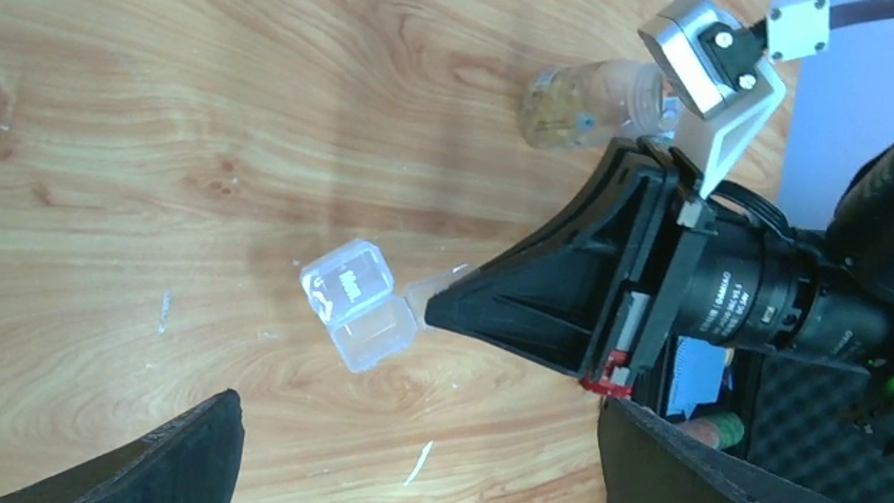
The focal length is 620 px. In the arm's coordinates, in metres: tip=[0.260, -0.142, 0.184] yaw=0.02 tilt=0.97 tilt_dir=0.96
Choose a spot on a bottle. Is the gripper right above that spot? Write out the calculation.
Bottle: pixel (594, 102)
Where the gripper would land: (167, 323)
Gap right in the image ≈ 0.236 m
Gap up in the image ≈ 0.121 m
Image right, in the arm's axes = (cos(yaw), sin(yaw)) = (cos(0.02), sin(0.02)) = (1.000, 0.020)
Image up, in the arm's axes = (-sin(yaw), cos(yaw)) = (-0.020, 1.000)
Move = gap right · image right + gap up · image up = 0.236 · (1.000, 0.020) + 0.121 · (-0.020, 1.000) = (0.234, 0.126) m
Goal = tip + move = (0.260, -0.142) + (0.234, 0.126) = (0.494, -0.016) m
Length of the move = √(0.234² + 0.126²) = 0.266 m
Lined up (within 0.02 m)? 0.266 ≥ 0.02, so no
